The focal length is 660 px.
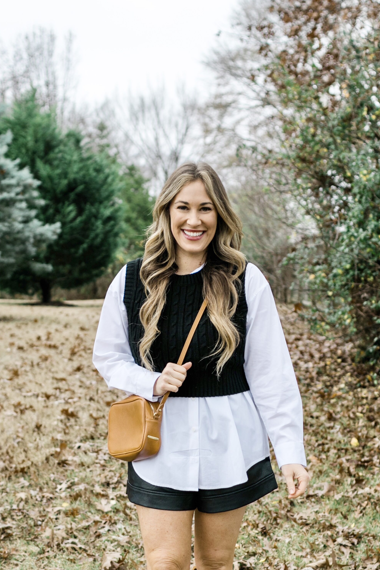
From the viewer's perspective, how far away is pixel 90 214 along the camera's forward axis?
19.8 m

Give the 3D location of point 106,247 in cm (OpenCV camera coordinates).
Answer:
(-254, -113, 2039)

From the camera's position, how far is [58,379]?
8.37 m

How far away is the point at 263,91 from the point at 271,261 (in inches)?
182

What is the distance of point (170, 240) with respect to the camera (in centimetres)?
265

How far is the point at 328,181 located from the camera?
27.4ft

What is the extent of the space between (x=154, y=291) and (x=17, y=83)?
104 feet

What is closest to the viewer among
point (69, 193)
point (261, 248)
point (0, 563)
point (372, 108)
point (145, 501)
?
point (145, 501)

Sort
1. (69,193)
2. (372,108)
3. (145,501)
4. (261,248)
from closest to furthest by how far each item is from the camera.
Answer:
(145,501)
(372,108)
(261,248)
(69,193)

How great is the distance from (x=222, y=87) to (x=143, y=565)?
19602 mm

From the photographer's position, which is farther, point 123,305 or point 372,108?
point 372,108

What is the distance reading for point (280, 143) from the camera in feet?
28.9

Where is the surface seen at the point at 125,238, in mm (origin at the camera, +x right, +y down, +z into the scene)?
(-2398, -1706, 24693)

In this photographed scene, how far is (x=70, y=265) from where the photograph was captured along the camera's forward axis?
66.3ft

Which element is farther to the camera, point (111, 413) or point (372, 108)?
point (372, 108)

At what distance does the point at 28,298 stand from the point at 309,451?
729 inches

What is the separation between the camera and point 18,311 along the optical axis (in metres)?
17.1

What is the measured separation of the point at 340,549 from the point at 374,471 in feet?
5.05

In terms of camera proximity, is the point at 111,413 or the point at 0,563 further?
the point at 0,563

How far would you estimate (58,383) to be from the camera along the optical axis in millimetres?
8361

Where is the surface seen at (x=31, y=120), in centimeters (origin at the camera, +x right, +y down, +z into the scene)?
(-457, -471, 1962)

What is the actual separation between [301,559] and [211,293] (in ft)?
8.17

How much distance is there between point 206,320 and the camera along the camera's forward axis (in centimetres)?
254
